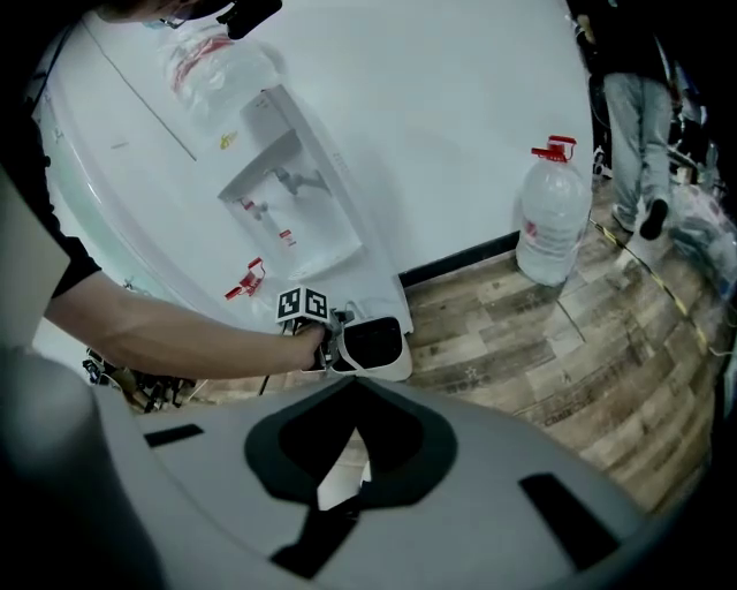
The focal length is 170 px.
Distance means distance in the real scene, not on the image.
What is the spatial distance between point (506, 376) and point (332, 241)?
2.137 ft

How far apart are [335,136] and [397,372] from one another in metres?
0.771

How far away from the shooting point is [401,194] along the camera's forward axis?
55.5 cm

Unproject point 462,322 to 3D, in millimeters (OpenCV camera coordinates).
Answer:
(376, 103, 614)

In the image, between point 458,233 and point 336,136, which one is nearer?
point 336,136

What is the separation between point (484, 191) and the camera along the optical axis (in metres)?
0.529

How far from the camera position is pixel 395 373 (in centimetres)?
53.4

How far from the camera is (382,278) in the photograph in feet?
1.571

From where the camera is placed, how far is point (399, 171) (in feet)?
1.642

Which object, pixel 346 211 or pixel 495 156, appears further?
pixel 495 156

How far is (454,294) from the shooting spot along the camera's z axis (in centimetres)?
70.8

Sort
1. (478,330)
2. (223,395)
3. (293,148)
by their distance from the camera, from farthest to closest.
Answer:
1. (223,395)
2. (478,330)
3. (293,148)

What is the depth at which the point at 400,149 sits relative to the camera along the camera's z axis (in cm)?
45.1

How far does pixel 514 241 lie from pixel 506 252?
0.223 ft

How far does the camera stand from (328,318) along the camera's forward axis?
320 mm

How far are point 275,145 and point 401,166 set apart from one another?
1.316 ft

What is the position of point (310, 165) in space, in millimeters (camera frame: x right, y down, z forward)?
(-108, -261, 293)

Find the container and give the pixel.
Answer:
(392,365)
